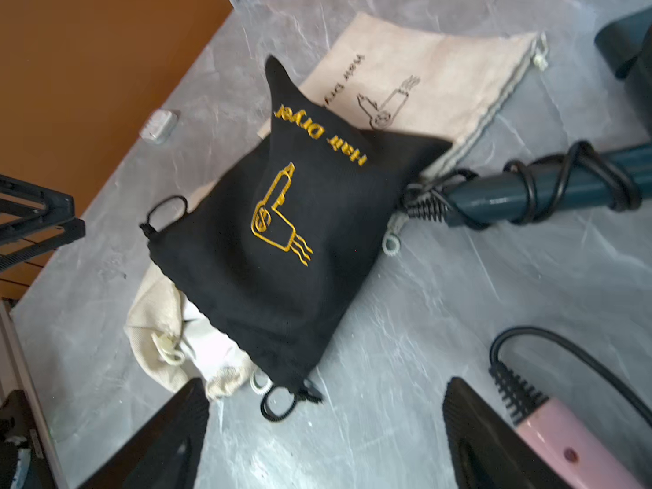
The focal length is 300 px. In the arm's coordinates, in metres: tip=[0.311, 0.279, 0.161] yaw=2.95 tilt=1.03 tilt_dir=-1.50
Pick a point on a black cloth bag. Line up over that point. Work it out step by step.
Black cloth bag: pixel (270, 254)
Going straight down, the gripper lands at: (408, 400)
Error right in the picture ≈ -0.083 m
Error up in the picture ≈ 0.094 m
Picture right, in the arm's axes = (cos(yaw), sin(yaw)) = (cos(2.95), sin(2.95)) = (-0.982, 0.190)
Picture up, in the arm's axes = (-sin(yaw), cos(yaw)) = (-0.190, -0.982)
Move = error right * picture right + error up * picture up = -0.083 * (-0.982, 0.190) + 0.094 * (-0.190, -0.982) = (0.064, -0.108) m
Target = tip + move = (0.311, 0.279) + (0.064, -0.108) = (0.375, 0.171) m
Length of the move = sqrt(0.064^2 + (-0.108)^2) = 0.126 m
Lined up already (within 0.02 m)? 0.126 >= 0.02, so no
